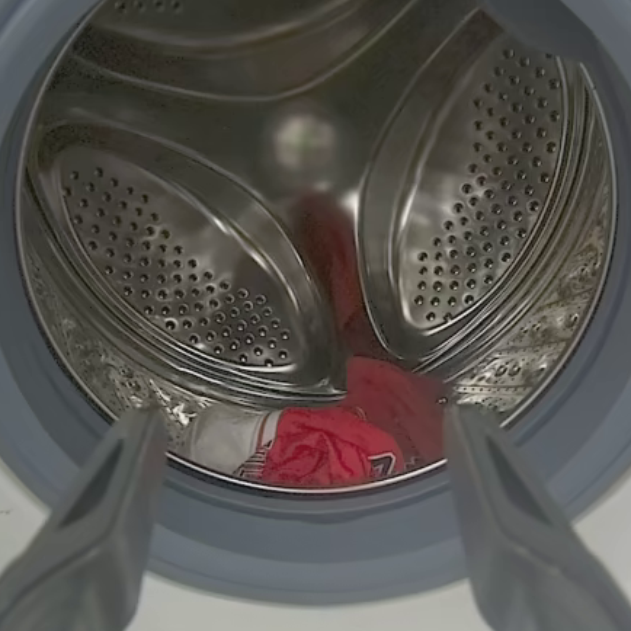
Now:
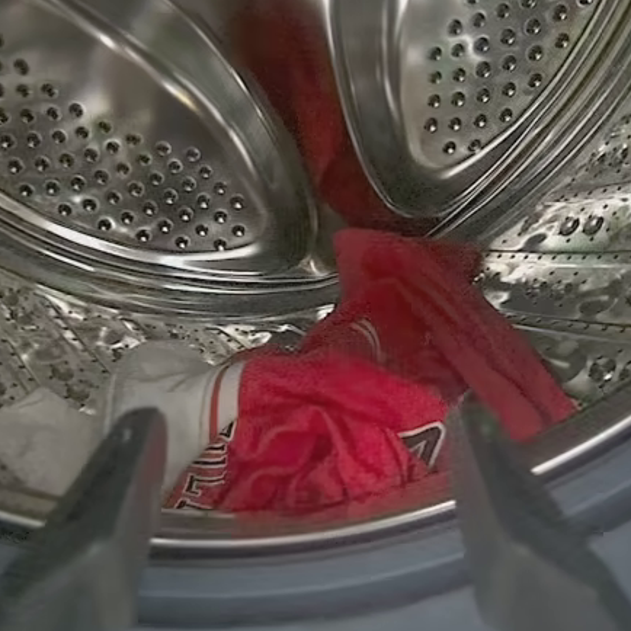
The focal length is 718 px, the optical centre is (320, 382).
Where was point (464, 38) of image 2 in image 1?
[442, 249]
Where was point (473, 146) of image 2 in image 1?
[446, 316]
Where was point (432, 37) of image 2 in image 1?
[422, 246]
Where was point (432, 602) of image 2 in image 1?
[374, 520]
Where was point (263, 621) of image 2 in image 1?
[283, 520]
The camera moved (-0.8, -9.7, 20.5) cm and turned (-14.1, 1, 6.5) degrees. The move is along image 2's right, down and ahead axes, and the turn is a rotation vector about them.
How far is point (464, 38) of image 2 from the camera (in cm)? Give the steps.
Match in image 1: (442, 249)
Lens distortion: small
With the camera's turn undone = (442, 249) rotated by (14.1, -1, -6.5) degrees = (411, 41)
Parallax in x = 411 - 464 = -53 px
Pixels from centre = 411 - 320 = 91 px
Depth = (focal length * move right - pixels from centre * move ahead) / parallax = (718 * (-0.8) - 91 * 20.5) / (-53) = (-574.4 - 1865.5) / (-53) = -2439.9 / (-53) = 46.0 cm
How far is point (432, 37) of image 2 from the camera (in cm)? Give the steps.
Match in image 1: (422, 246)
Lens distortion: small
With the camera's turn undone = (422, 246) rotated by (14.1, -1, -6.5) degrees = (389, 39)
Parallax in x = 389 - 432 = -43 px
Pixels from centre = 389 - 320 = 69 px
Depth = (focal length * move right - pixels from centre * move ahead) / parallax = (718 * (-0.8) - 69 * 20.5) / (-43) = (-574.4 - 1414.5) / (-43) = -1988.9 / (-43) = 46.3 cm
